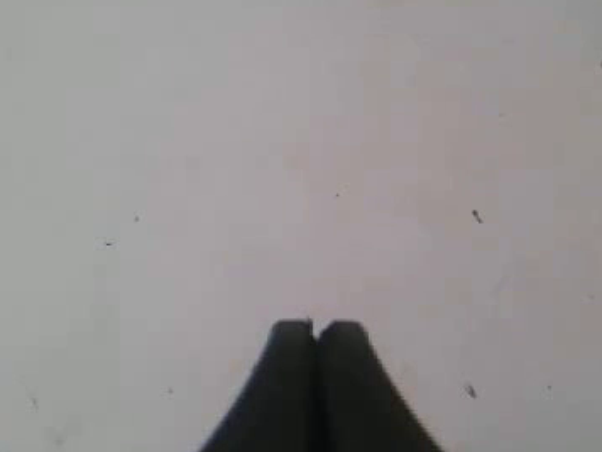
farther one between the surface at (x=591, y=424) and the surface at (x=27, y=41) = The surface at (x=27, y=41)
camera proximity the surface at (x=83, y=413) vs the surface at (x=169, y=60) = The surface at (x=83, y=413)
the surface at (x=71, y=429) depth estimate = 0.267 metres
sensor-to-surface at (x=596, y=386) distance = 0.265 metres
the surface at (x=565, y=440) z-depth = 0.253 metres
